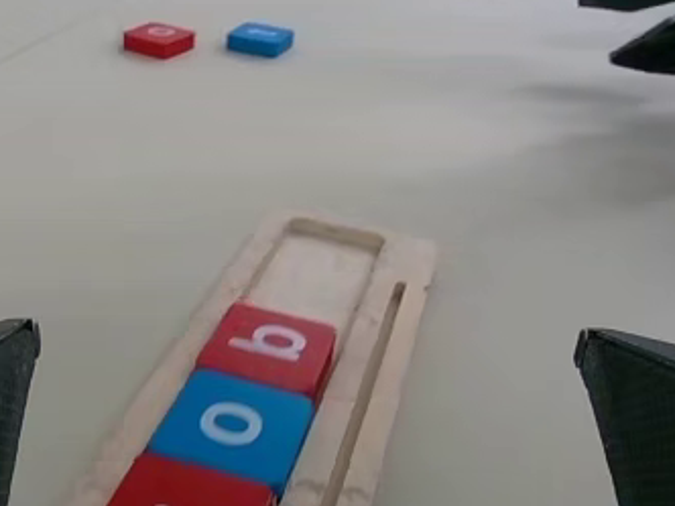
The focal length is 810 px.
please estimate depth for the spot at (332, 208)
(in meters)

0.31 m, roughly.

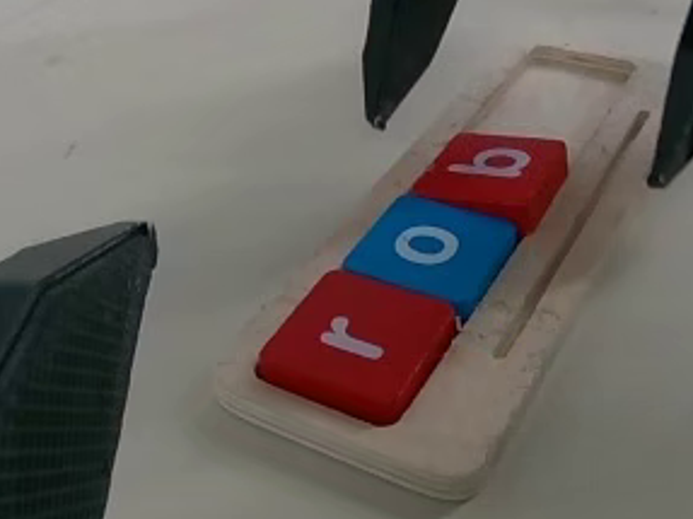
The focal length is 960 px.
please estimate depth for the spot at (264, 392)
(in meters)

0.19 m, roughly.

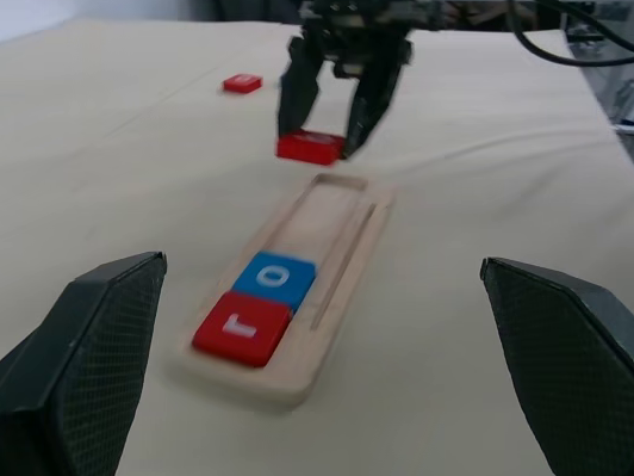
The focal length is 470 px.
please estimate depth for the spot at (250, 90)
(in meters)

0.47 m, roughly.

